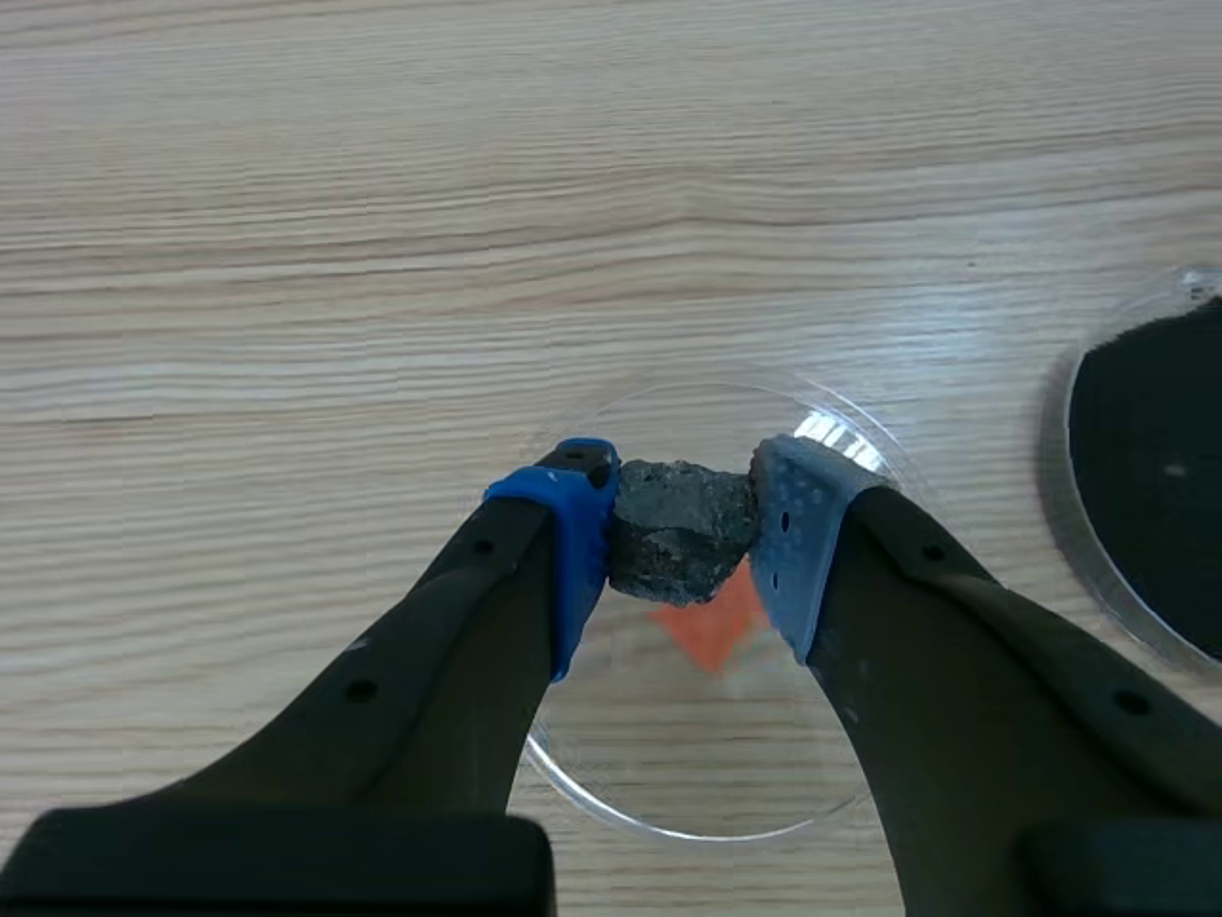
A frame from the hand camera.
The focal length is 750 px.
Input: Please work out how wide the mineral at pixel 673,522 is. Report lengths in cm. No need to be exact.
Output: 3 centimetres.
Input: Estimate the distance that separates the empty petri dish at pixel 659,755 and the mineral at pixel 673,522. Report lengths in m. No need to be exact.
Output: 0.05 metres.
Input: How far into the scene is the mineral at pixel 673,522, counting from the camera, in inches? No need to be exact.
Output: 5 inches.
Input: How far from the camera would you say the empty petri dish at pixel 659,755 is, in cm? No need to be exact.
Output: 14 centimetres.
